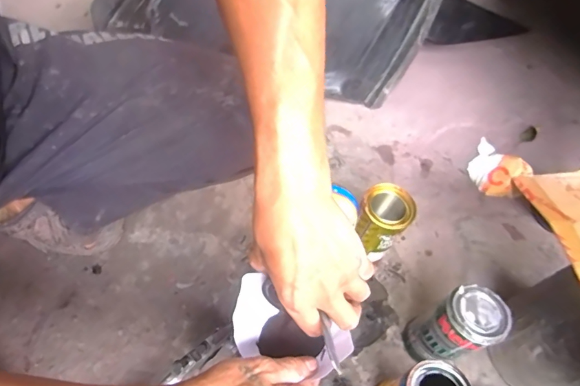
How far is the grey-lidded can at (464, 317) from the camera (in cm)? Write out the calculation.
Edges: (404, 343), (509, 308)
Actual span ≈ 14.8 cm
Span in the image = √((509 − 404)² + (343 − 308)²) = 111 px
Focal length ≈ 410 px
Depth = focal length × actual span / span in the image = 410 × 14.8 / 111 = 54.7 cm
